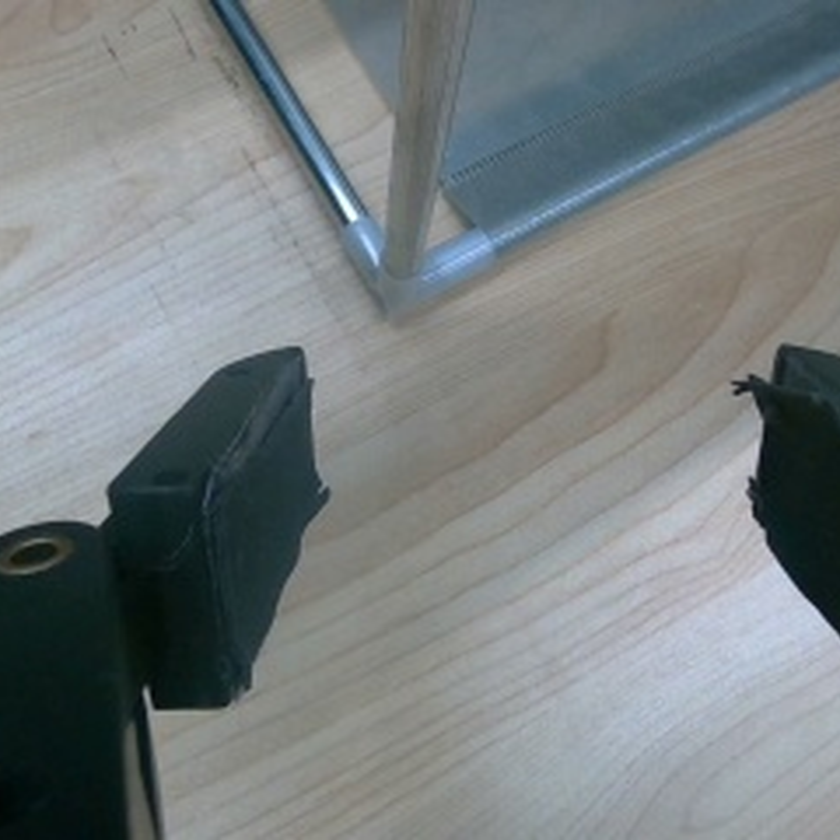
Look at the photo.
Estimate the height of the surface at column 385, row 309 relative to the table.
0.0 centimetres
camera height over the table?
20.3 centimetres
